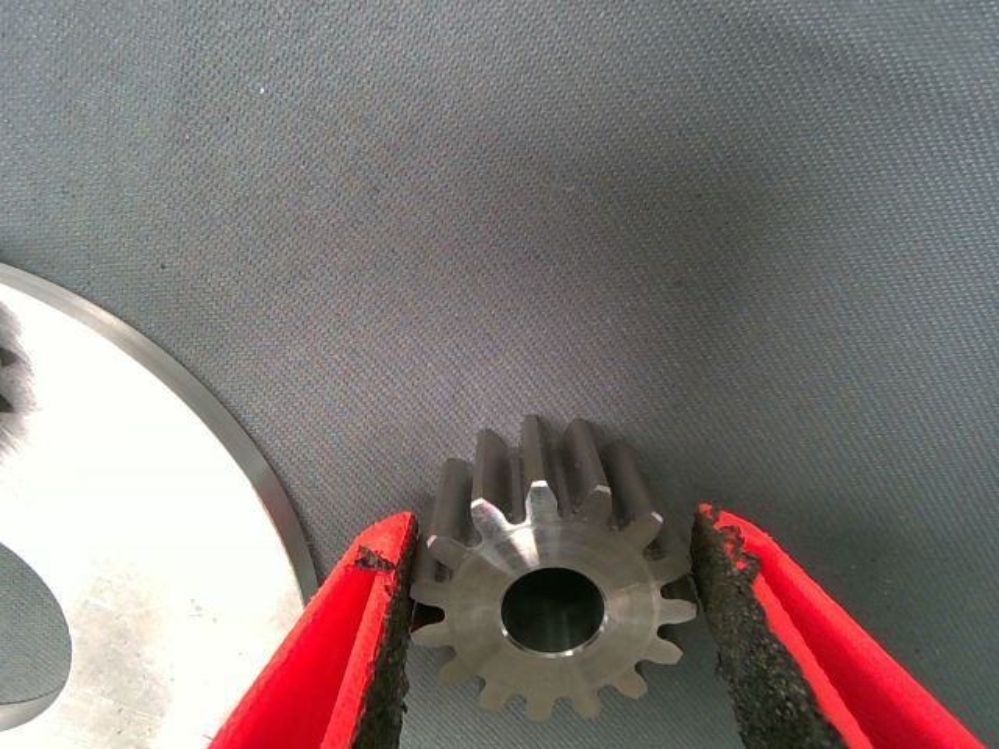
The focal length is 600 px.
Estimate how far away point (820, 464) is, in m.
0.106
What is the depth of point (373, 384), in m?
0.102
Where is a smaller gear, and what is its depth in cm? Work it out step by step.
Position in the image: (550, 601)
Endpoints: (427, 532), (695, 611)
Size in pixels = √((695 - 427)² + (611 - 532)²) = 279 px
Physical size ≈ 3.9 cm
Distance = focal length · physical size / size in pixels = 600 · 3.9 / 279 = 8.4 cm
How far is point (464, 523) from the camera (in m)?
0.085
